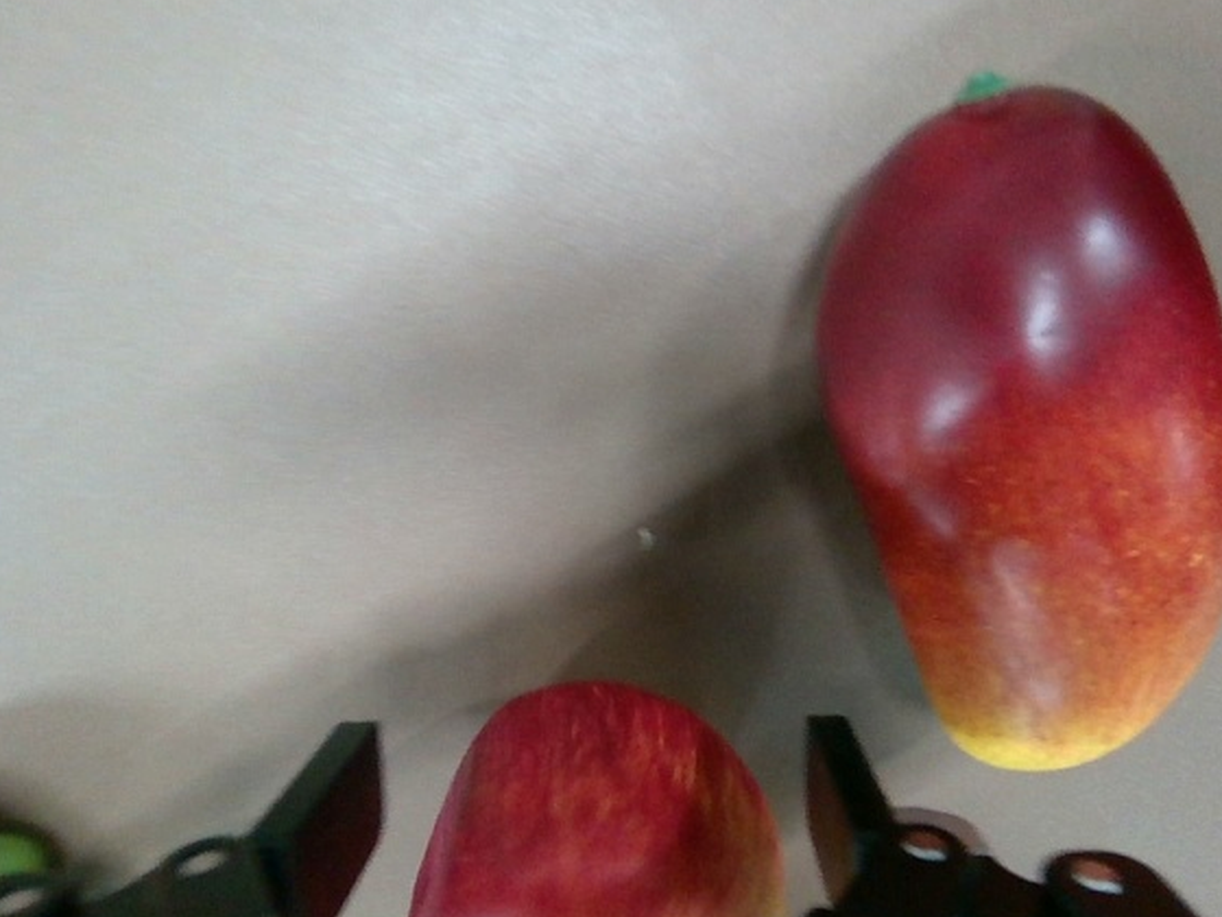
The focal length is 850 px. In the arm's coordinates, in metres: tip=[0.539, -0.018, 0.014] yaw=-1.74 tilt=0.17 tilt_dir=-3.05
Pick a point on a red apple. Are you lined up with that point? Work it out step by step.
Red apple: pixel (603, 822)
Going straight down, the gripper lands at: (597, 748)
Gap right in the picture ≈ 0.002 m
Gap up in the picture ≈ 0.011 m (as if seen from straight overhead; perspective puts the point's pixel below the landing spot)
Picture right, in the arm's axes = (cos(yaw), sin(yaw)) = (cos(-1.74), sin(-1.74)) = (-0.168, -0.986)
Picture up, in the arm's axes = (-sin(yaw), cos(yaw)) = (0.986, -0.168)
Move = gap right · picture right + gap up · picture up = 0.002 · (-0.168, -0.986) + 0.011 · (0.986, -0.168) = (0.011, -0.004) m
Goal = tip + move = (0.539, -0.018) + (0.011, -0.004) = (0.550, -0.022) m
Distance to move = √(0.011² + (-0.004)²) = 0.012 m
Lined up (within 0.02 m)? 0.012 < 0.02, so yes
